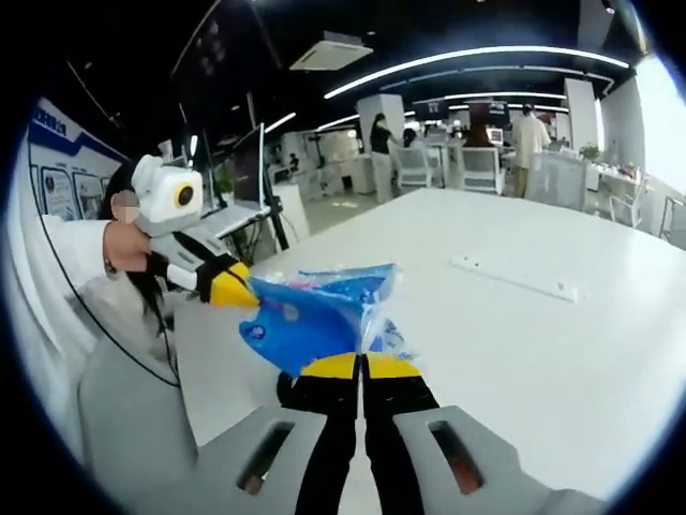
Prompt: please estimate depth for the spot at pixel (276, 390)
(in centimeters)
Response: 26cm.

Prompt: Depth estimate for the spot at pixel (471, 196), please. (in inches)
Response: 35in.

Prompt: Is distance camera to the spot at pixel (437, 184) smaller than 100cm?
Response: No.

